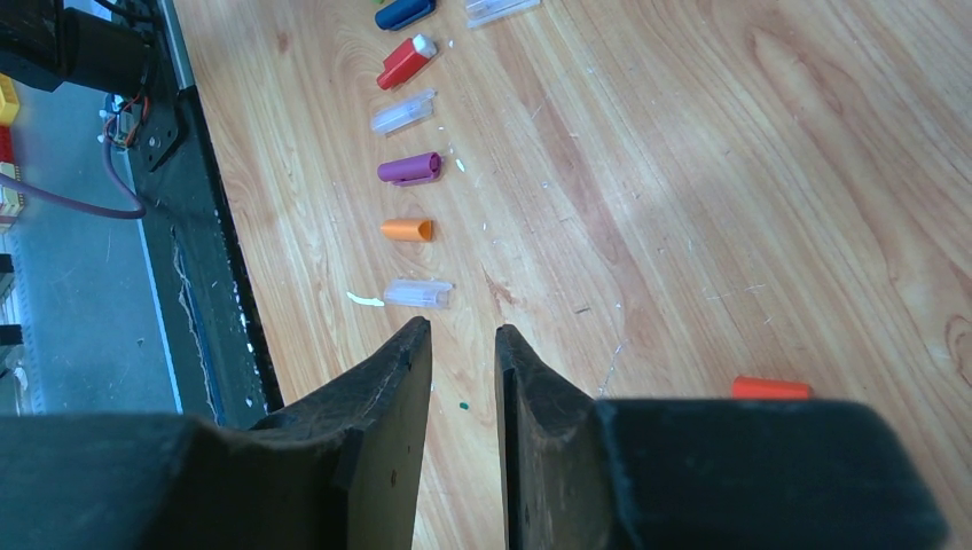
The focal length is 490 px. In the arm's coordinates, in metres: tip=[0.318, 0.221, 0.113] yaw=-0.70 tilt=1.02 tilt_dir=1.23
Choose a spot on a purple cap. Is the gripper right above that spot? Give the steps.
Purple cap: at (409, 171)
Going straight down, the gripper lands at: (577, 317)
Error right in the picture ~ -0.095 m
Error up in the picture ~ 0.081 m
Picture right, in the arm's axes = (cos(yaw), sin(yaw)) = (cos(-0.70), sin(-0.70)) = (0.765, -0.644)
Picture up, in the arm's axes = (-sin(yaw), cos(yaw)) = (0.644, 0.765)
Move = error right * picture right + error up * picture up = -0.095 * (0.765, -0.644) + 0.081 * (0.644, 0.765) = (-0.021, 0.123) m
Goal = tip + move = (0.318, 0.221) + (-0.021, 0.123) = (0.297, 0.344) m
Length of the move = sqrt((-0.021)**2 + 0.123**2) = 0.125 m
Lined up (within 0.02 m)? 0.125 >= 0.02, so no
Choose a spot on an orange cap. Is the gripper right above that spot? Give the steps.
Orange cap: at (751, 386)
Going straight down, the gripper lands at: (577, 317)
Error right in the picture ~ 0.074 m
Error up in the picture ~ -0.025 m
Picture right, in the arm's axes = (cos(yaw), sin(yaw)) = (cos(-0.70), sin(-0.70)) = (0.765, -0.644)
Picture up, in the arm's axes = (-sin(yaw), cos(yaw)) = (0.644, 0.765)
Move = error right * picture right + error up * picture up = 0.074 * (0.765, -0.644) + (-0.025) * (0.644, 0.765) = (0.041, -0.067) m
Goal = tip + move = (0.318, 0.221) + (0.041, -0.067) = (0.359, 0.154) m
Length of the move = sqrt(0.041**2 + (-0.067)**2) = 0.079 m
Lined up (within 0.02 m)? 0.079 >= 0.02, so no
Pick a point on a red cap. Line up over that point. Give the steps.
Red cap: at (413, 54)
Going straight down, the gripper lands at: (577, 317)
Error right in the picture ~ -0.089 m
Error up in the picture ~ 0.146 m
Picture right, in the arm's axes = (cos(yaw), sin(yaw)) = (cos(-0.70), sin(-0.70)) = (0.765, -0.644)
Picture up, in the arm's axes = (-sin(yaw), cos(yaw)) = (0.644, 0.765)
Move = error right * picture right + error up * picture up = -0.089 * (0.765, -0.644) + 0.146 * (0.644, 0.765) = (0.026, 0.169) m
Goal = tip + move = (0.318, 0.221) + (0.026, 0.169) = (0.344, 0.390) m
Length of the move = sqrt(0.026**2 + 0.169**2) = 0.171 m
Lined up before moving (within 0.02 m)? 0.171 >= 0.02, so no
